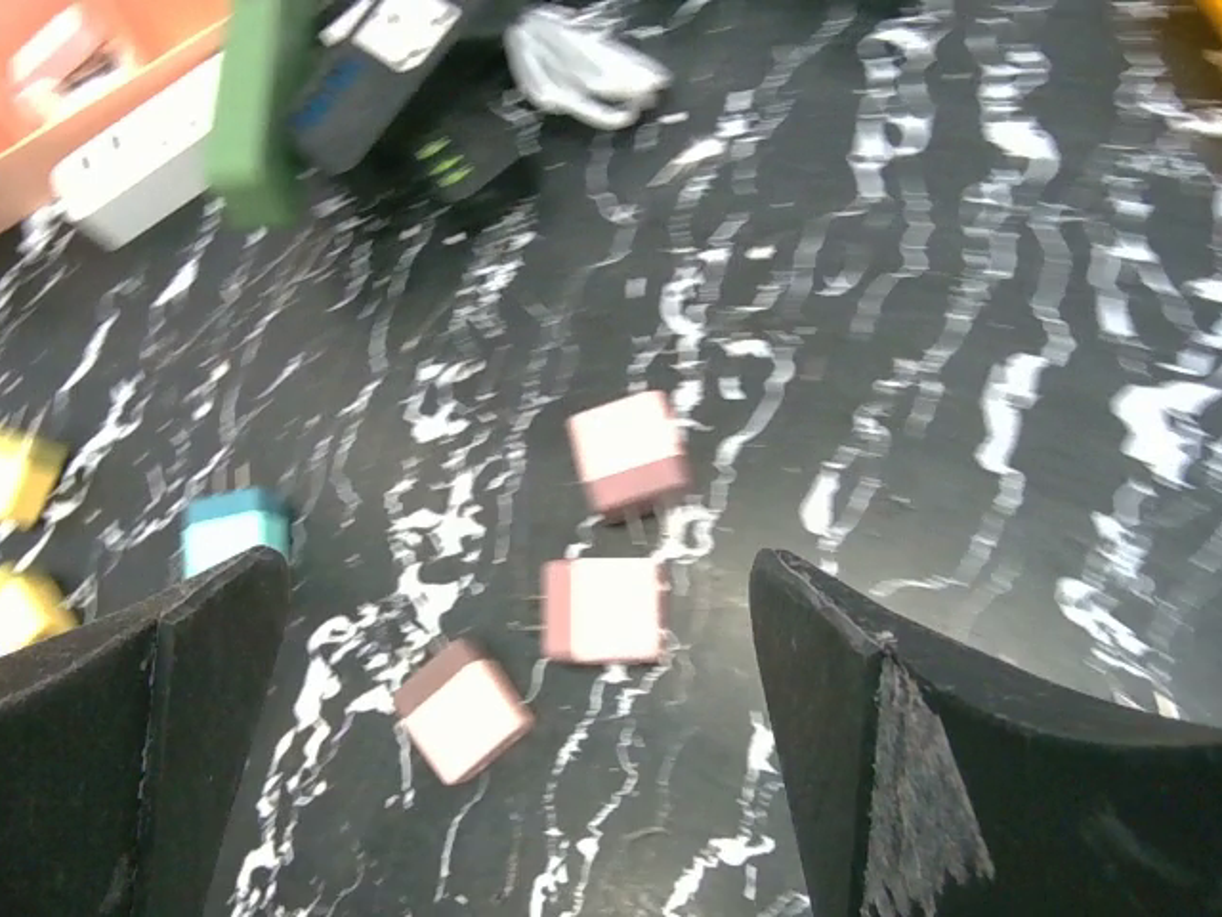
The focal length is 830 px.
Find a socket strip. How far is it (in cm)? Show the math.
Location: (130, 176)
Edge pixels: (128, 113), (188, 201)
Size in pixels = √((188 − 128)² + (201 − 113)²) = 107 px
Actual size ≈ 6.0 cm
Depth = focal length × actual size / size in pixels = 830 × 6.0 / 107 = 46.5 cm
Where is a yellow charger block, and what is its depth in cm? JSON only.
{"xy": [12, 612], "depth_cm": 40.7}
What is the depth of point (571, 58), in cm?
41.0
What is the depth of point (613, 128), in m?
0.42
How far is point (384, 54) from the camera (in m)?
0.39
